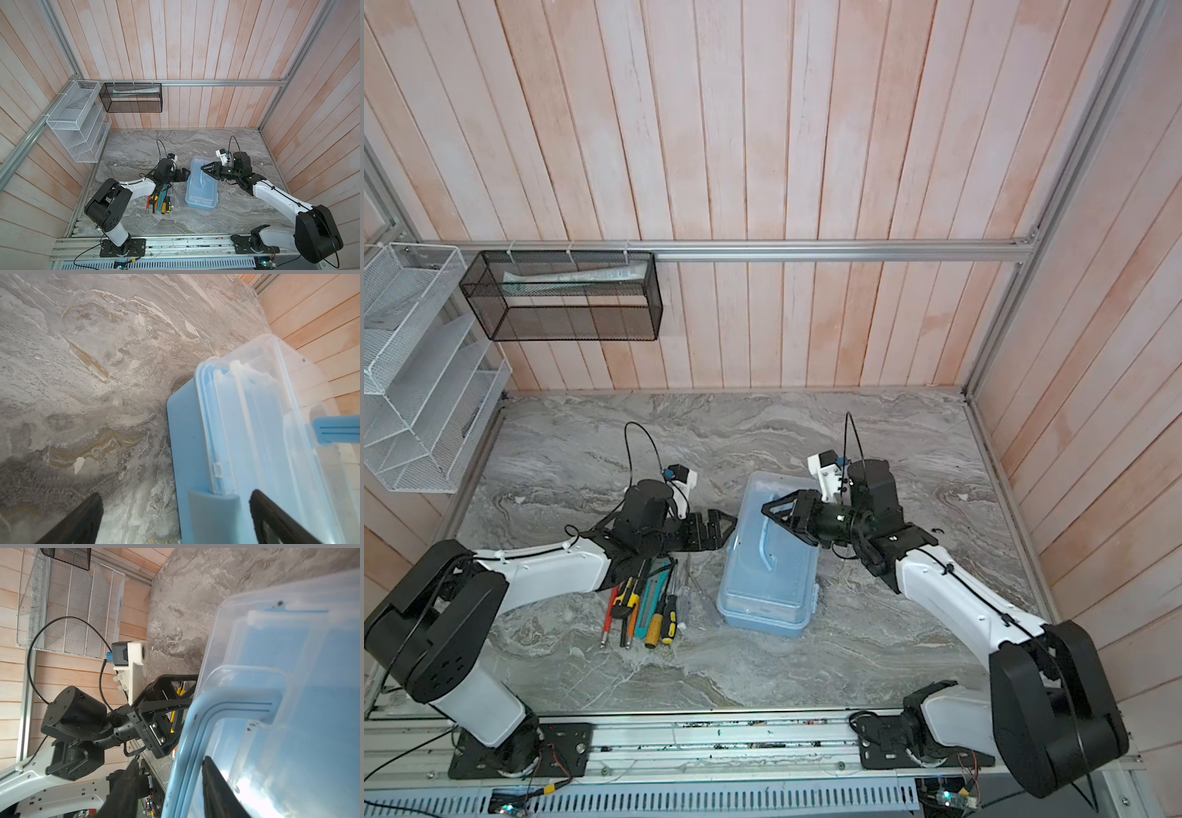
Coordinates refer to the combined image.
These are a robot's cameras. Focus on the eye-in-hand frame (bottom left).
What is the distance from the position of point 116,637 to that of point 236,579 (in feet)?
1.550

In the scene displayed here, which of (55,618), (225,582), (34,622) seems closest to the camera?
(225,582)

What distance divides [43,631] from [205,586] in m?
0.576

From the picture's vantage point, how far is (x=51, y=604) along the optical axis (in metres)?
0.506

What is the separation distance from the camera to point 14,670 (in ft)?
1.655

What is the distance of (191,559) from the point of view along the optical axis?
414 millimetres

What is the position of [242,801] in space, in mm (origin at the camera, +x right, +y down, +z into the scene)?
(75, 137, 195)

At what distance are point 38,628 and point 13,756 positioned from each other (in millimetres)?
477

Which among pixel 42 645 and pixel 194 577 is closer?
pixel 194 577

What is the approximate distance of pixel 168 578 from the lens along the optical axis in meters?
0.535

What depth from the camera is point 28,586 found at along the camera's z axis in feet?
1.489

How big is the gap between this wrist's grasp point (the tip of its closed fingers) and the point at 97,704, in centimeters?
17.3

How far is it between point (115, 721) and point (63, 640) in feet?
1.644

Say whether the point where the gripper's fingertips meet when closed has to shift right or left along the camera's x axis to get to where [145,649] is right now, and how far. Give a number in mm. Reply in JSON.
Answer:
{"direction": "left", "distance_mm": 43}

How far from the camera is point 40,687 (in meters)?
0.565

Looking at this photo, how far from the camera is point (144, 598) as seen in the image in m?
0.751

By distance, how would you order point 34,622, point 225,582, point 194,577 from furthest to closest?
point 34,622
point 194,577
point 225,582

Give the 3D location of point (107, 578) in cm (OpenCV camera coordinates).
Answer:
(-29.5, -39.8, 58.3)

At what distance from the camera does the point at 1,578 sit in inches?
18.09

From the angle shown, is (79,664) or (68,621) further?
(79,664)

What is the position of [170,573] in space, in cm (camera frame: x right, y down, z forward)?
(-3.9, -36.4, 52.8)

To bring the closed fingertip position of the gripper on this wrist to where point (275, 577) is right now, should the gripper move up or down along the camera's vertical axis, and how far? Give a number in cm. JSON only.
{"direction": "up", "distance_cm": 18.9}

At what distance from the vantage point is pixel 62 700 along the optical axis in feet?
0.646

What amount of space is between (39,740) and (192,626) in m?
0.726

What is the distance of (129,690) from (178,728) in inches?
3.43

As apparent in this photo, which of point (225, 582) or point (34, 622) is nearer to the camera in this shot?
point (225, 582)

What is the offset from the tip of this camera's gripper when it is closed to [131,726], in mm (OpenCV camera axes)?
(-65, 12, 130)
